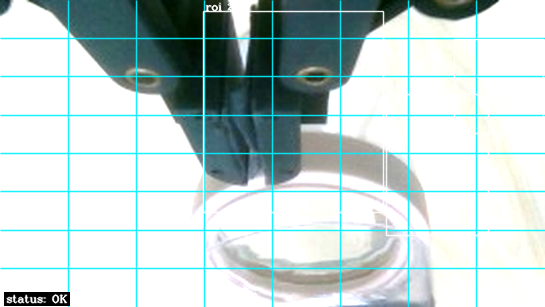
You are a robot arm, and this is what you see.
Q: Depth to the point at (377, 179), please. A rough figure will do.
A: ~12 cm
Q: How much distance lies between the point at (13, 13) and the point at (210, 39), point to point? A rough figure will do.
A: ~16 cm
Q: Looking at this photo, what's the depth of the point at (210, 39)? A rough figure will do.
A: ~8 cm
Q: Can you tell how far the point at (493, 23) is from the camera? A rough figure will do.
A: ~18 cm
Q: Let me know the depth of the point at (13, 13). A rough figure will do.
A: ~20 cm
